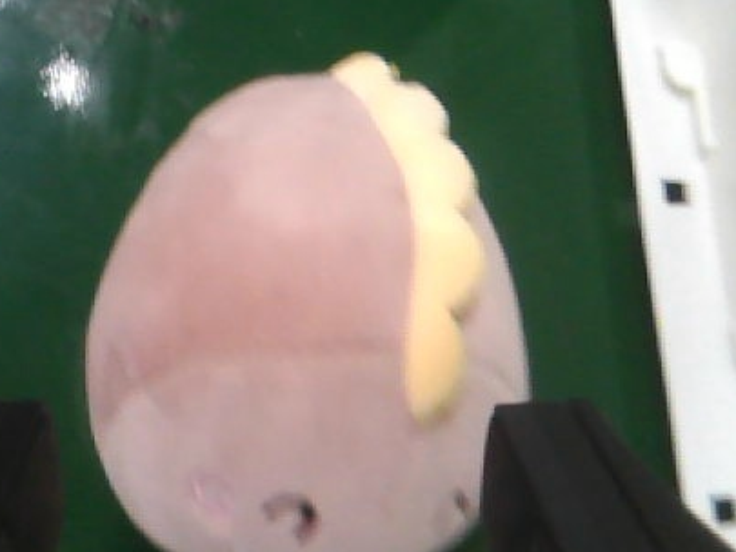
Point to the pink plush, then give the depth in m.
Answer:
(293,333), 0.143 m

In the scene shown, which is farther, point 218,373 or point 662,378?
point 662,378

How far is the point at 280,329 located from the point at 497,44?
14.2cm

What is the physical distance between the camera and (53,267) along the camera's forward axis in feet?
0.677

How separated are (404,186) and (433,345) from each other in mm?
30

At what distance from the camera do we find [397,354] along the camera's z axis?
0.478 ft

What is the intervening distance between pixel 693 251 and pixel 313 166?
123 mm

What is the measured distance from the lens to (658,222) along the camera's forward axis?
24.3 centimetres

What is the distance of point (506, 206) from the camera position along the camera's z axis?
0.795 ft

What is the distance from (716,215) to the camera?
0.247 meters

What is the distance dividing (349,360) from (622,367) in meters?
0.118

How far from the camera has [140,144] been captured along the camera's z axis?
0.219 metres

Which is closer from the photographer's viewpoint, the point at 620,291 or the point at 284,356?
the point at 284,356

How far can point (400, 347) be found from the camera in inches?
5.75

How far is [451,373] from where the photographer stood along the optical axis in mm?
149

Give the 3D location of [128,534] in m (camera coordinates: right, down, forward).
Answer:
(-0.053, 0.057, 0.198)

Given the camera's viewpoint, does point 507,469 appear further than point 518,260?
No

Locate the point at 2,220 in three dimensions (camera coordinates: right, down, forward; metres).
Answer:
(-0.086, -0.013, 0.206)
